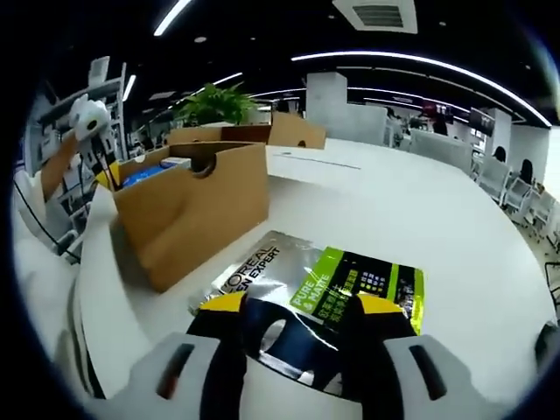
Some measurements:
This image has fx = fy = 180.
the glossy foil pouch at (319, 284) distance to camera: 133 millimeters
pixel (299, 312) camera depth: 112 millimeters
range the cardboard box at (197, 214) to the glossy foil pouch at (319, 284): 113 millimeters
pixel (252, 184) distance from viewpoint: 184 millimeters
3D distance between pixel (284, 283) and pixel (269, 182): 239 millimeters
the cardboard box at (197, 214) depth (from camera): 137 millimeters
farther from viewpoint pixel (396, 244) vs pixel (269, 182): pixel (269, 182)
